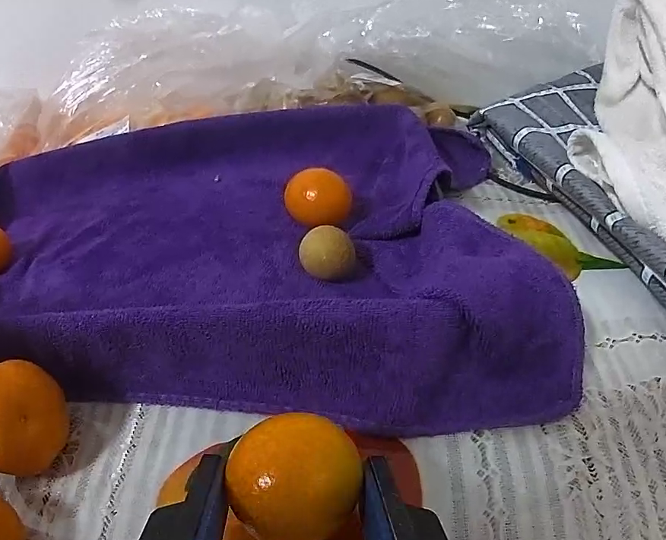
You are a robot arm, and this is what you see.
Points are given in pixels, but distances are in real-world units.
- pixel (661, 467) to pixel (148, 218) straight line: 28.6cm.
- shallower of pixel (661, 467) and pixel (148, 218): Pixel (661, 467).
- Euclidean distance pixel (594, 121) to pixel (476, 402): 23.8cm.
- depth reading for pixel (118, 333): 14.9cm.
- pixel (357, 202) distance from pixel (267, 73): 15.2cm.
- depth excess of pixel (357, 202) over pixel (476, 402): 11.2cm.
